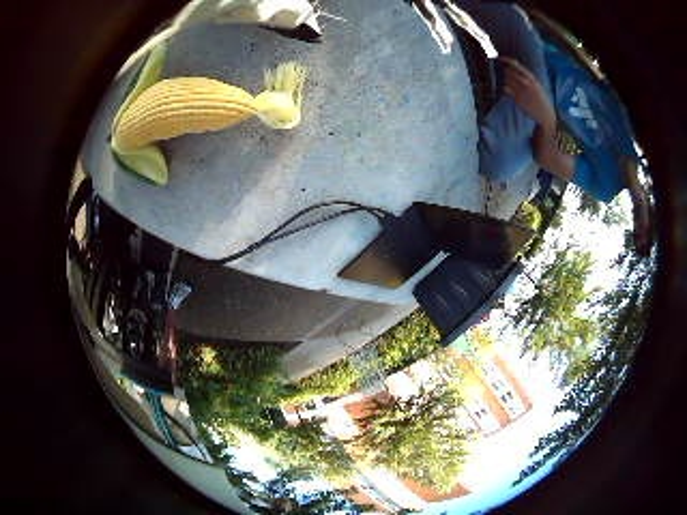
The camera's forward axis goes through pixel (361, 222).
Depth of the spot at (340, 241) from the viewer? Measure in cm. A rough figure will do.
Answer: 32 cm
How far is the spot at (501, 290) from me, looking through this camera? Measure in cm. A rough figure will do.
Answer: 48 cm
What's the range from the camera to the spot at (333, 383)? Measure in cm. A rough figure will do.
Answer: 358 cm
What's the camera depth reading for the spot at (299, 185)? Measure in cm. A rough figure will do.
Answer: 21 cm
